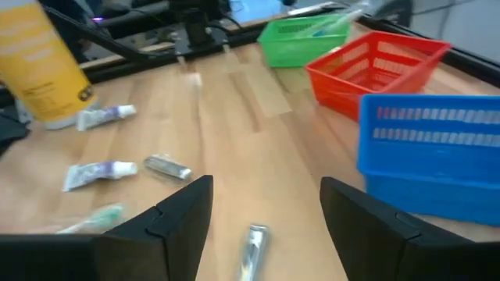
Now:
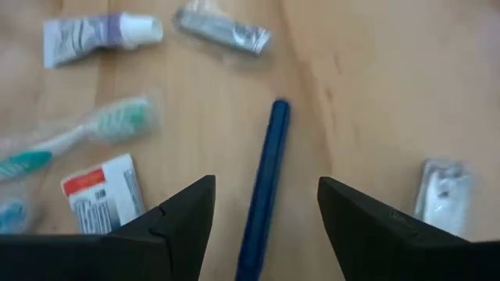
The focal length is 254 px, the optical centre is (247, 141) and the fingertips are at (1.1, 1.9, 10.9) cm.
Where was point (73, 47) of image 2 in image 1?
[83, 179]
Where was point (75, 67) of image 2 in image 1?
[82, 190]
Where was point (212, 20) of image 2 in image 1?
[164, 162]
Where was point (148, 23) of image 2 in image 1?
[129, 165]
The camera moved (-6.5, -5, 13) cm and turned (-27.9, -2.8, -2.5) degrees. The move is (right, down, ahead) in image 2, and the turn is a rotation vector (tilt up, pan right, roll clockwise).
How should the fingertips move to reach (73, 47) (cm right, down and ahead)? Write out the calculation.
Match in image 1: (83, 179)
Lens distortion: small
With the camera's turn undone = (83, 179) rotated by (27.9, 2.8, 2.5) degrees = (93, 45)
Shift in x = 93 - 73 = 20 px
Pixels from centre = 93 - 247 = -154 px
Depth = (focal length * move right - pixels from centre * move ahead) / shift = (254 * (-6.5) - (-154) * 13) / 20 = (-1651 - (-2002)) / 20 = 351 / 20 = 17.6 cm
Right of the camera: about -12.2 cm
Down from the camera: about -6.6 cm
Offset = (right, down, depth) - fingertips = (-12.2, -6.6, 17.6) - (1.1, 1.9, 10.9) = (-13.3, -8.5, 6.7) cm
Between the fingers? no
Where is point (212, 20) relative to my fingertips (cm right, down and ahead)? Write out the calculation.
Match in image 1: (164, 162)
Lens distortion: small
With the camera's turn undone = (164, 162) rotated by (27.9, 2.8, 2.5) degrees = (173, 29)
Shift in x = 173 - 212 = -39 px
Pixels from centre = 173 - 247 = -74 px
Depth = (focal length * move right - pixels from centre * move ahead) / shift = (254 * (-6.5) - (-74) * 13) / (-39) = (-1651 - (-962)) / (-39) = -689 / (-39) = 17.7 cm
Right of the camera = (x - centre x) * depth / focal length = (212 - 247) * 17.7 / 254 = -2.4 cm
Down from the camera = (y - centre y) * depth / focal length = (20 - 141) * 17.7 / 254 = -8.4 cm
Offset = (right, down, depth) - fingertips = (-2.4, -8.4, 17.7) - (1.1, 1.9, 10.9) = (-3.5, -10.3, 6.8) cm
Between the fingers? no
